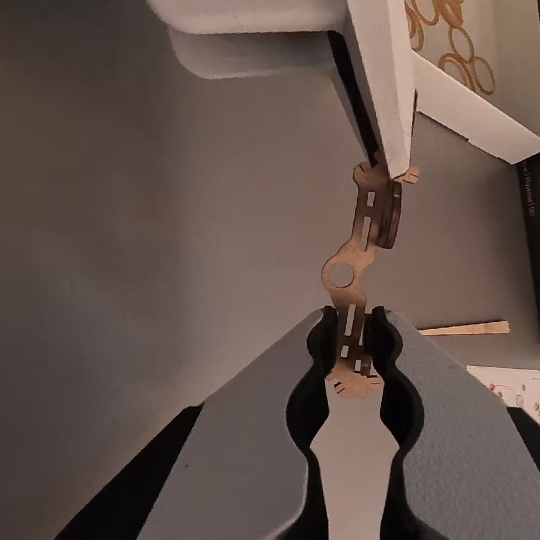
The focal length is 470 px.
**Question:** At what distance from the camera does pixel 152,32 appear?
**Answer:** 0.229 m

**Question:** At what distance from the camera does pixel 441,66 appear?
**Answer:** 0.339 m

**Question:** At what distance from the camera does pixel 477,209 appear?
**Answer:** 0.325 m

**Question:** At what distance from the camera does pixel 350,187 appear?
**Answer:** 0.266 m

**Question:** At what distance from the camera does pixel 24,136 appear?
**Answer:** 0.191 m

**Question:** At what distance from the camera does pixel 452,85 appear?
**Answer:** 0.286 m

